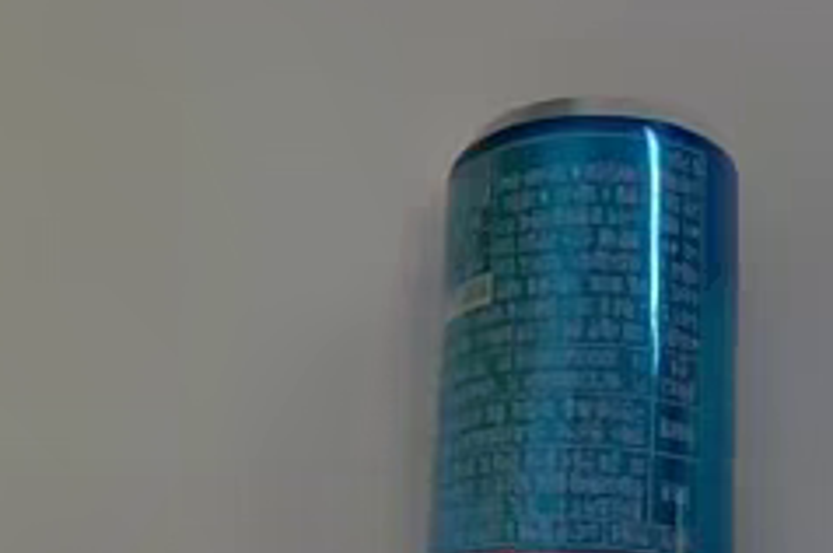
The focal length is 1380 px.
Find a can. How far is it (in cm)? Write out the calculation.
Pixel: (575, 547)
Opposite edges: (431, 510), (732, 521)
Apparent size = sqrt((732 - 431)^2 + (521 - 510)^2) = 301 px
Actual size ≈ 4.9 cm
Depth = focal length * actual size / apparent size = 1380 * 4.9 / 301 = 22.5 cm
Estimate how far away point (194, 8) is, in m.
0.311
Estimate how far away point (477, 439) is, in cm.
22.7
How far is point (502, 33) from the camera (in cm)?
29.4
